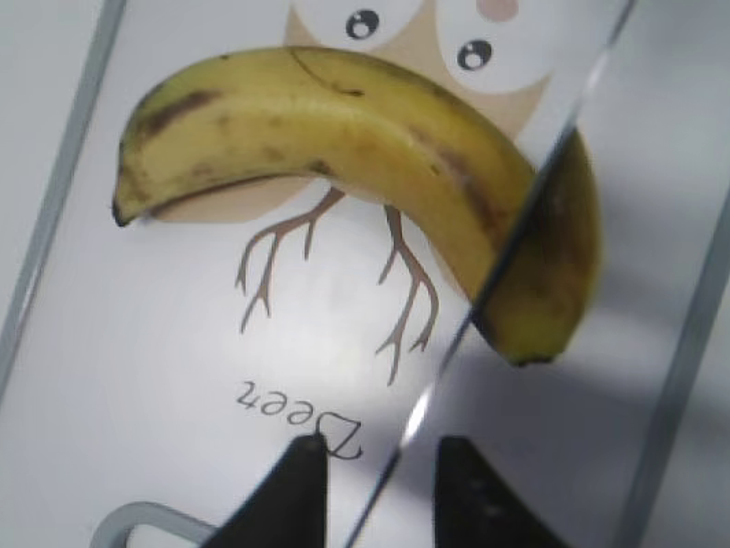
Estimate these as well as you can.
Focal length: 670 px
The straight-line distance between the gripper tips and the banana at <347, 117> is eleven centimetres.
